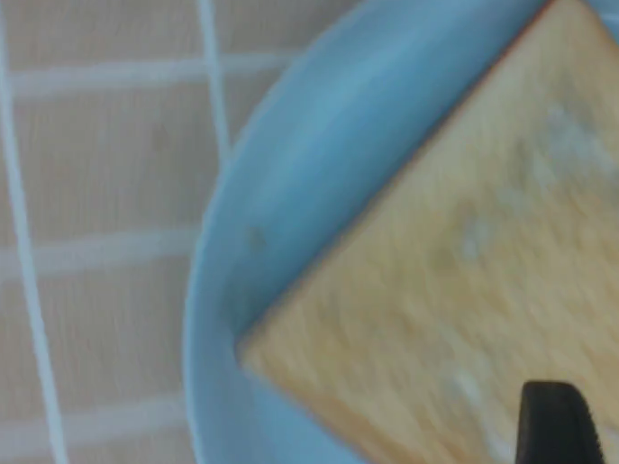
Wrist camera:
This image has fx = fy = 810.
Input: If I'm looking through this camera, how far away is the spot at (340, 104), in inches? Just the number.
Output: 8.0
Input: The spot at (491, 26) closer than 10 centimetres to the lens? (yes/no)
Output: No.
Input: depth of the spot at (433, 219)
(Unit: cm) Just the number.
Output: 19.0
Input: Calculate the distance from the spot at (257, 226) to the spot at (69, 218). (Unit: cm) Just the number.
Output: 4.5
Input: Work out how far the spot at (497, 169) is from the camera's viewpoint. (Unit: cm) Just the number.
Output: 19.1
